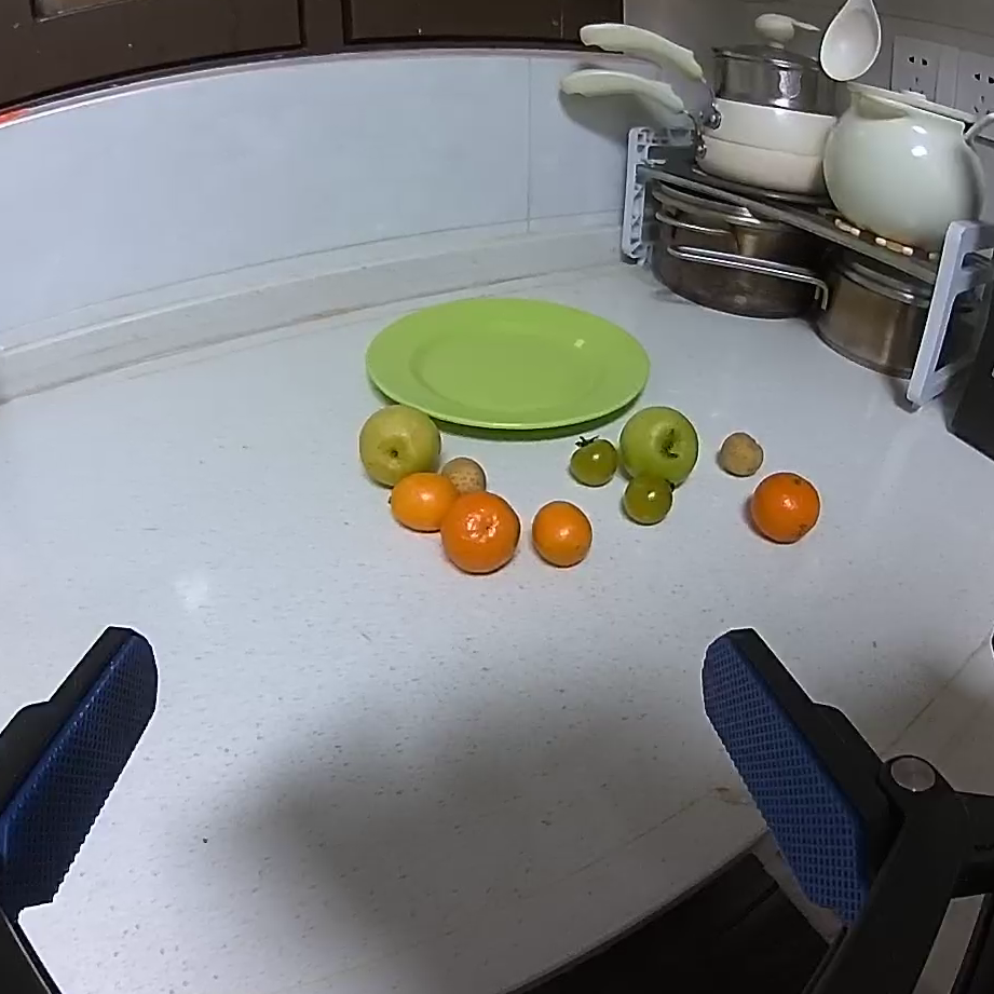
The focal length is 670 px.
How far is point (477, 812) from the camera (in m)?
0.231
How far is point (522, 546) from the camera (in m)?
0.360
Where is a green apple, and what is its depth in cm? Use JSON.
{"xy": [658, 444], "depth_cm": 37.4}
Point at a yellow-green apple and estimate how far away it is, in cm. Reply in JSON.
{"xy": [398, 444], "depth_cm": 38.6}
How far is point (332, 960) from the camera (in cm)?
18.0
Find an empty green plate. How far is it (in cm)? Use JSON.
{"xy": [506, 365], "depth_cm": 53.0}
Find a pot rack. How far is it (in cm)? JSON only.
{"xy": [949, 293], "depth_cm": 39.0}
